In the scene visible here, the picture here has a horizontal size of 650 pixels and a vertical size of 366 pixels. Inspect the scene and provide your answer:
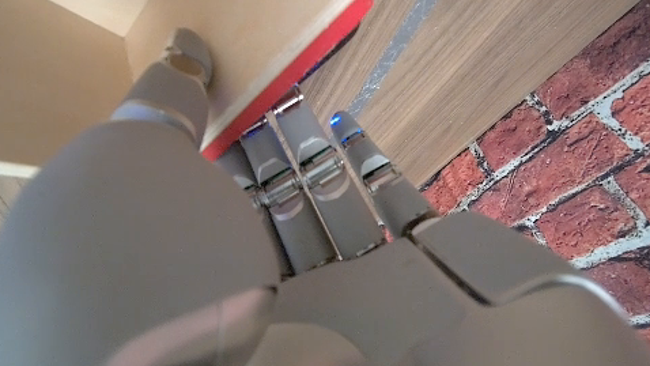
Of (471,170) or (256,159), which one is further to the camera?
(471,170)

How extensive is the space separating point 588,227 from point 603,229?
1.3 cm

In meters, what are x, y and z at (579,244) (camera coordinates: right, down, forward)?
(0.320, 0.071, 0.396)

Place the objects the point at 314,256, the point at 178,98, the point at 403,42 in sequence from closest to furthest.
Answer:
the point at 178,98
the point at 314,256
the point at 403,42

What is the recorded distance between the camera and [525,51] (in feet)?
1.100

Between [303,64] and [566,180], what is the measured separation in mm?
431

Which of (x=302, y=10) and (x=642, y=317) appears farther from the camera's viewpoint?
(x=642, y=317)

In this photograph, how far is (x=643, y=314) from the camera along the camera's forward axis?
0.357 meters

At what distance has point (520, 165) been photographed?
436 millimetres

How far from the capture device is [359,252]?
4.14 inches

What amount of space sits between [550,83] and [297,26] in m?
0.434

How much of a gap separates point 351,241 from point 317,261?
0.045 feet

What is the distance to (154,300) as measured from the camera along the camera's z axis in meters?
0.039

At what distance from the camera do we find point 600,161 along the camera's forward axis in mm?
377

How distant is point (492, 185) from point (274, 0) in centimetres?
45.3

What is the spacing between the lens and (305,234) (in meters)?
0.112

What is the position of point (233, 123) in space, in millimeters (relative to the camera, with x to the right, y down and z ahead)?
(-35, -21, 115)

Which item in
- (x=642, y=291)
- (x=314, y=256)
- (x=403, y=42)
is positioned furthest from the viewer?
(x=642, y=291)

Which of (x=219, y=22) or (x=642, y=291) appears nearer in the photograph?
(x=219, y=22)

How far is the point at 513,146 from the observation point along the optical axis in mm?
441

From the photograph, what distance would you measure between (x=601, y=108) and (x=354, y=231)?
1.383 feet

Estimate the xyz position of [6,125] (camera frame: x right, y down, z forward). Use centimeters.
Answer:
(-9.7, -1.6, 9.0)

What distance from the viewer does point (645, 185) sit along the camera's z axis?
35.3 centimetres
